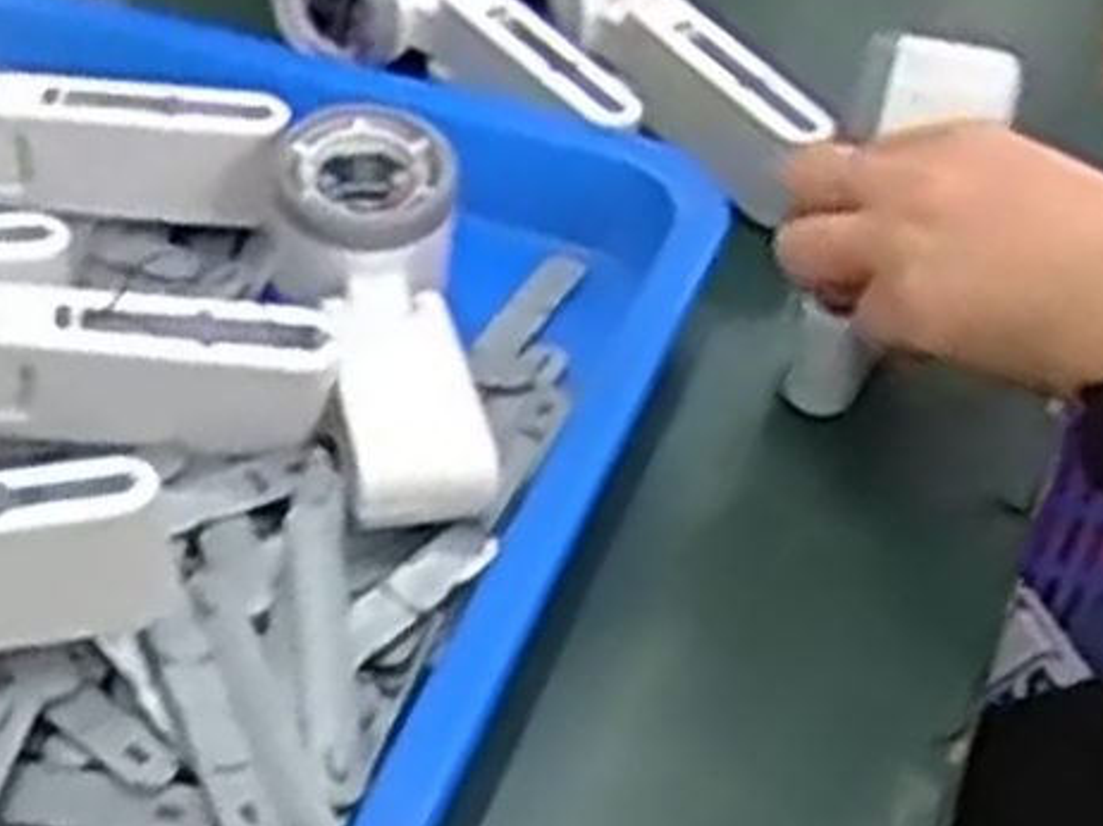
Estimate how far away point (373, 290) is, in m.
0.541
